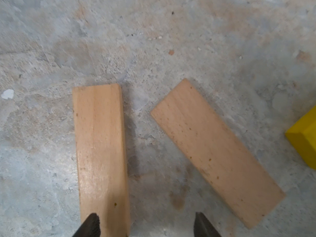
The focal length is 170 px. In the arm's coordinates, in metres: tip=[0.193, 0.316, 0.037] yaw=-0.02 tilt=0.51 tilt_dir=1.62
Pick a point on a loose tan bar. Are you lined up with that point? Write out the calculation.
Loose tan bar: at (101, 158)
Spot straight below the gripper: (146, 201)
Offset right in the picture: about -0.028 m
Offset up in the picture: about 0.029 m
Picture right, in the arm's axes = (cos(yaw), sin(yaw)) = (cos(-0.02), sin(-0.02)) = (1.000, -0.020)
Picture up, in the arm's axes = (-sin(yaw), cos(yaw)) = (0.020, 1.000)
Move = offset right * picture right + offset up * picture up = -0.028 * (1.000, -0.020) + 0.029 * (0.020, 1.000) = (-0.027, 0.030) m
Target = tip + move = (0.193, 0.316) + (-0.027, 0.030) = (0.166, 0.346) m
Length of the move = sqrt((-0.027)^2 + 0.030^2) = 0.040 m
Lined up (within 0.02 m)? 0.040 >= 0.02, so no
